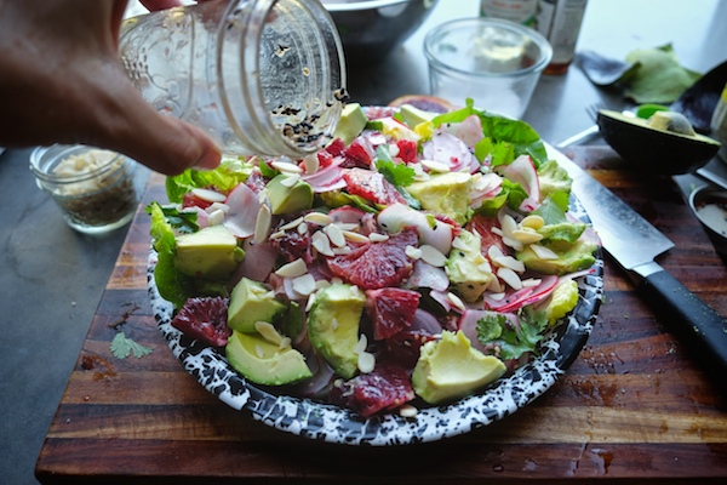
- Planning a pinch grasp on the jar filled with nuts: how wide is it?
- 6.4 centimetres
- which one closer to camera, the jar filled with nuts or the salad?
- the salad
- How far into the scene is the radish slice at [242, 211], counting from the camera?
- 52.9 centimetres
- Estimate the actual length of the jar filled with nuts.
- 9.3 centimetres
- What distance separates the black speckled plate from the camera?
- 46.0 centimetres
- What's the as-the-crow-flies distance from the black speckled plate at [391, 422] to the radish slice at [242, 211]?
- 16.3 centimetres
- Judging from the image, how far is the jar filled with nuts at [87, 186] from the salad at [376, 257]?
- 28.2 centimetres
